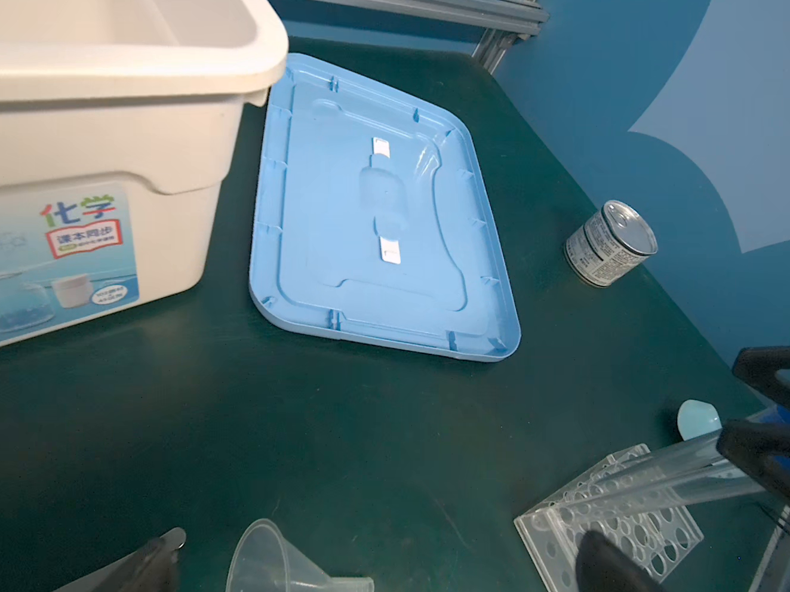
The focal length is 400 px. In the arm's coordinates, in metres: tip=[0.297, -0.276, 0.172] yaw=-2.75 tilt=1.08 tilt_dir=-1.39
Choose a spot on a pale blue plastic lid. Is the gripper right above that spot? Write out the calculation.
Pale blue plastic lid: at (375, 250)
Going straight down, the gripper lands at: (259, 587)
Error right in the picture ~ 0.067 m
Error up in the picture ~ 0.241 m
Picture right, in the arm's axes = (cos(yaw), sin(yaw)) = (cos(-2.75), sin(-2.75)) = (-0.924, -0.382)
Picture up, in the arm's axes = (-sin(yaw), cos(yaw)) = (0.382, -0.924)
Move = error right * picture right + error up * picture up = 0.067 * (-0.924, -0.382) + 0.241 * (0.382, -0.924) = (0.030, -0.248) m
New position = tip + move = (0.297, -0.276) + (0.030, -0.248) = (0.327, -0.524) m
Distance to move = sqrt(0.030**2 + (-0.248)**2) = 0.250 m
Lined up (within 0.02 m)? 0.250 >= 0.02, so no
